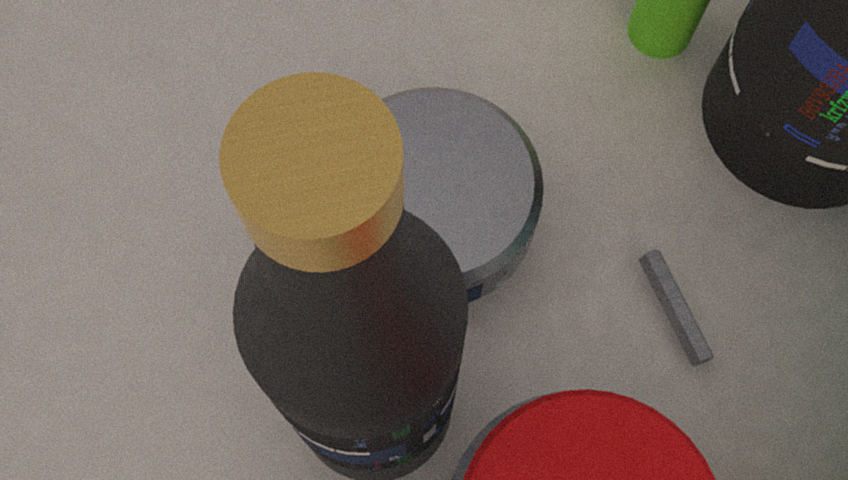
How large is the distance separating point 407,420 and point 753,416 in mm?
182

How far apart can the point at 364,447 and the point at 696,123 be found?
226mm

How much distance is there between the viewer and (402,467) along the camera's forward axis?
33.7 cm

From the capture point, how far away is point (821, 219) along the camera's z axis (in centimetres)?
40.1

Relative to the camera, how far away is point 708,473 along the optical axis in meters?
0.251

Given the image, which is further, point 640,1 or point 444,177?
point 640,1

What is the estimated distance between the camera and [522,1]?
1.431ft

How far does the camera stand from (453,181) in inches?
14.49

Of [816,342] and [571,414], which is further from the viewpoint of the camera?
[816,342]

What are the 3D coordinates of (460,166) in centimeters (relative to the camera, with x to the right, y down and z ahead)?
(1.4, -2.8, 37.0)

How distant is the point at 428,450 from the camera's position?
33.9cm

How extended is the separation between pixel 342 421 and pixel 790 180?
0.769 feet

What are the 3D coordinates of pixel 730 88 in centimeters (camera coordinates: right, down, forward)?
(12.1, -6.0, 38.0)

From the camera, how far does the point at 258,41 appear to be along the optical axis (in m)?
0.429

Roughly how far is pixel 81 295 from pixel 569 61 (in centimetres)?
23.0

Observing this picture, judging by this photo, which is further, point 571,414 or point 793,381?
point 793,381

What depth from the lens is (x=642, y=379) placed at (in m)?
0.378
